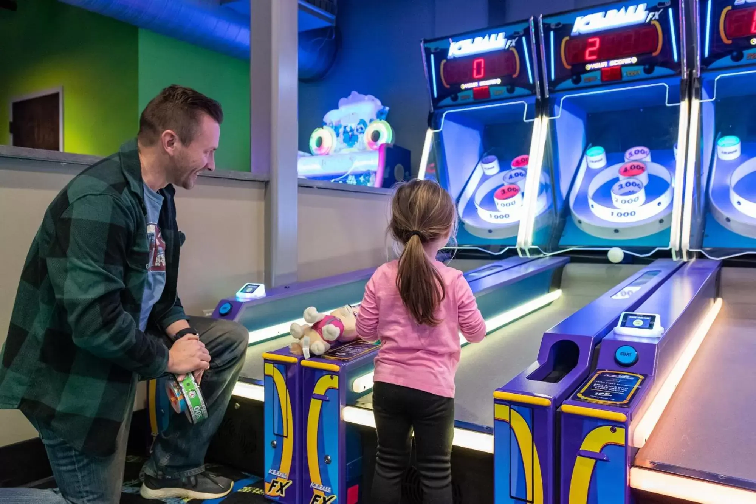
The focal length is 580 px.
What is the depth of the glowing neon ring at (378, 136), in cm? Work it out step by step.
Opposite edges: (376, 119), (376, 150)
Physical span ≈ 29.2 cm
Apparent span = 150 - 119 = 31 px
Distance from the camera = focal length × physical span / apparent span = 580 × 29.2 / 31 = 546.3 cm
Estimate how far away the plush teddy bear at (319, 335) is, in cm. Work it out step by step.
Opposite edges: (290, 331), (356, 331)
Physical span ≈ 22.3 cm
Apparent span = 356 - 290 = 66 px
Distance from the camera = focal length × physical span / apparent span = 580 × 22.3 / 66 = 196.0 cm
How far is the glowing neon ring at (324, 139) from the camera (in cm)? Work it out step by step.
Opposite edges: (323, 126), (323, 155)
Physical span ≈ 29.0 cm
Apparent span = 155 - 126 = 29 px
Distance from the camera = focal length × physical span / apparent span = 580 × 29.0 / 29 = 580.0 cm
